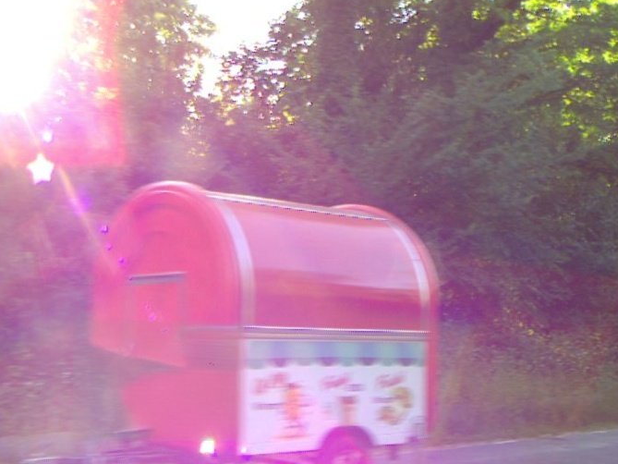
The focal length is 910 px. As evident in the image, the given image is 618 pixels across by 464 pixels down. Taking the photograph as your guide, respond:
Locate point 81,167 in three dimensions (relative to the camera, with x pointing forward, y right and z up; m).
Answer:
(13.87, -3.53, 0.98)

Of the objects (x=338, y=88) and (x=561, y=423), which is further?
(x=338, y=88)

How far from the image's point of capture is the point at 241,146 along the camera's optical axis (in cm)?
1808

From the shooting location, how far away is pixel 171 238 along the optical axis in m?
6.88

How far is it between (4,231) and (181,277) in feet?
21.0

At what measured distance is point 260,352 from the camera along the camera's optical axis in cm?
658

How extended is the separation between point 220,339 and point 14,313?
6.99 metres

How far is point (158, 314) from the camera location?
6913 mm

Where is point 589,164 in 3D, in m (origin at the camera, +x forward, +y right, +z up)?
(23.26, 6.46, 1.51)

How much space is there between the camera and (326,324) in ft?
22.9

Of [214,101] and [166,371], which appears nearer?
[166,371]

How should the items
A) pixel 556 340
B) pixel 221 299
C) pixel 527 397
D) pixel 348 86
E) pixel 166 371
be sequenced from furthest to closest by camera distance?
pixel 556 340 → pixel 348 86 → pixel 527 397 → pixel 166 371 → pixel 221 299

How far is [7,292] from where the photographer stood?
1206cm

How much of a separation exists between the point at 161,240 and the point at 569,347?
15.8m

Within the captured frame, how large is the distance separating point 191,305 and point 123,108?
33.0 ft

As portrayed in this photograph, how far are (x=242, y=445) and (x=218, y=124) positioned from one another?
1163 cm

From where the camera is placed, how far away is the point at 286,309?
6.71 metres

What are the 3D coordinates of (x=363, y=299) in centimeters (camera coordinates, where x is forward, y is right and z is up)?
(732, 40, -51)

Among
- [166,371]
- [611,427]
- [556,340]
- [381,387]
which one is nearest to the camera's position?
[166,371]

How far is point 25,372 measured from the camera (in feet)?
40.4

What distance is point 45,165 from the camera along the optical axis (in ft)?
43.9

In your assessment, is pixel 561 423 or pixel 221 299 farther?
pixel 561 423

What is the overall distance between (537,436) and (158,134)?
8.53 metres
